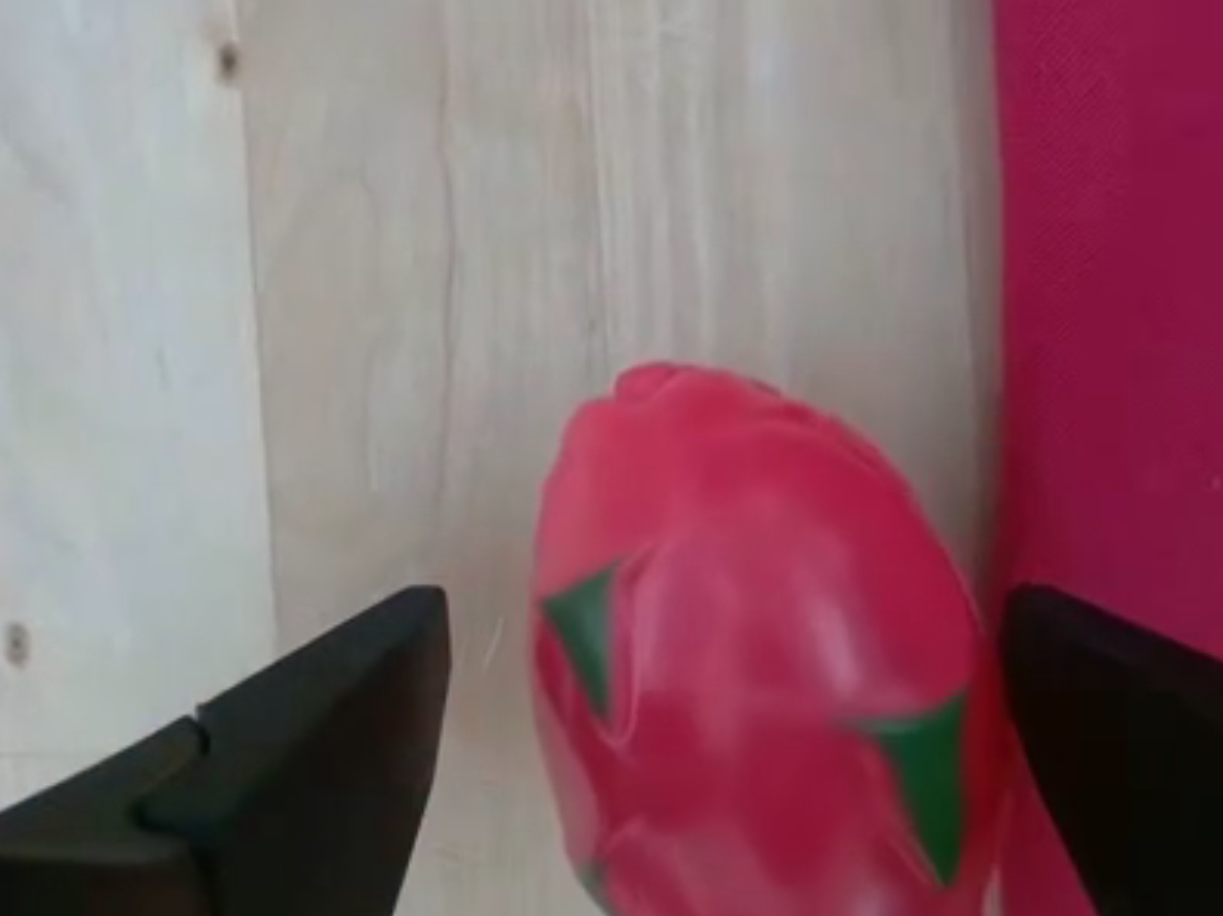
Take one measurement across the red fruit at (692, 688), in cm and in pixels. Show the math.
Real size ≈ 4.1 cm
Endpoints: (537, 688), (976, 688)
Size in the image = 976 − 537 = 439 px
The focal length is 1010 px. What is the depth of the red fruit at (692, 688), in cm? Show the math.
Depth = focal length × real size / size in the image = 1010 × 4.1 / 439 = 9.4 cm
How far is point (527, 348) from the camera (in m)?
0.130
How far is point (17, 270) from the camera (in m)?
0.134
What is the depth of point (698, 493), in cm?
9.2
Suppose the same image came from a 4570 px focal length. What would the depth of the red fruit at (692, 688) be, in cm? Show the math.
Depth = focal length × real size / size in the image = 4570 × 4.1 / 439 = 42.7 cm
